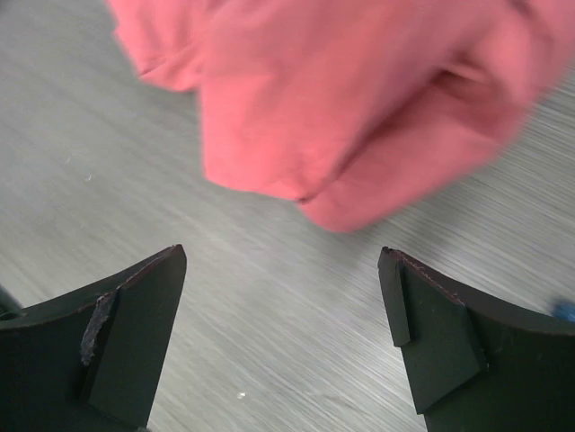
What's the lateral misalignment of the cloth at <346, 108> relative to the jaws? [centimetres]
right: 3.7 cm
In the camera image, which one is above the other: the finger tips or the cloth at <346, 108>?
the cloth at <346, 108>
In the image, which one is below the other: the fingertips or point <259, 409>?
point <259, 409>
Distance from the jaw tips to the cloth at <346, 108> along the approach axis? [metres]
0.104 m
